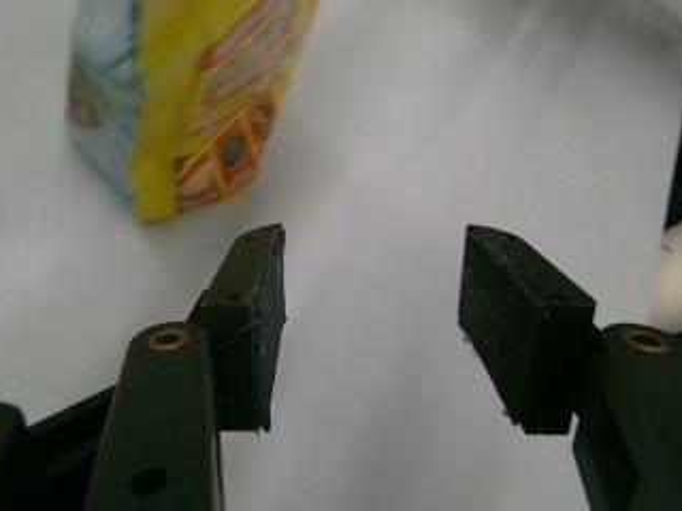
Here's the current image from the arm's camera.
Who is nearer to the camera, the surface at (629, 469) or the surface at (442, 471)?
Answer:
The surface at (629, 469).
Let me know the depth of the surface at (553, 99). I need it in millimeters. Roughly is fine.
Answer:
279 mm.
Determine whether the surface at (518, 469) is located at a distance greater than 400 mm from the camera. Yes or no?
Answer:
No.
